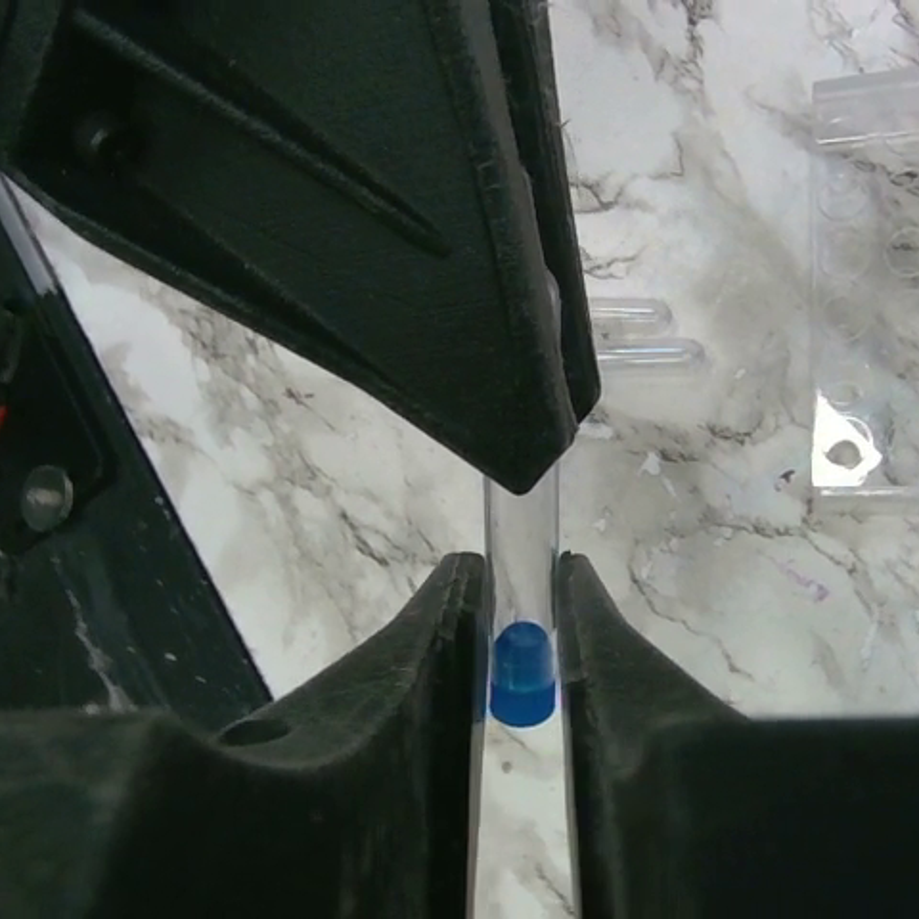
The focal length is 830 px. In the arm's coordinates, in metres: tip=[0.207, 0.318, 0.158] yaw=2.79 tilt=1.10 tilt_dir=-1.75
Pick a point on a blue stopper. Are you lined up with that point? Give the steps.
Blue stopper: at (521, 651)
Where the gripper would land if lowered vertically: (527, 570)
Error right in the image ≈ -0.001 m
Error up in the image ≈ -0.014 m
Image right, in the arm's axes = (cos(yaw), sin(yaw)) = (cos(2.79), sin(2.79)) = (-0.939, 0.344)
Image up, in the arm's axes = (-sin(yaw), cos(yaw)) = (-0.344, -0.939)
Move = error right * image right + error up * image up = -0.001 * (-0.939, 0.344) + (-0.014) * (-0.344, -0.939) = (0.006, 0.013) m
Target = tip + move = (0.207, 0.318) + (0.006, 0.013) = (0.213, 0.331) m
Distance to move = sqrt(0.006^2 + 0.013^2) = 0.014 m
Lined up (within 0.02 m)? 0.014 < 0.02, so yes
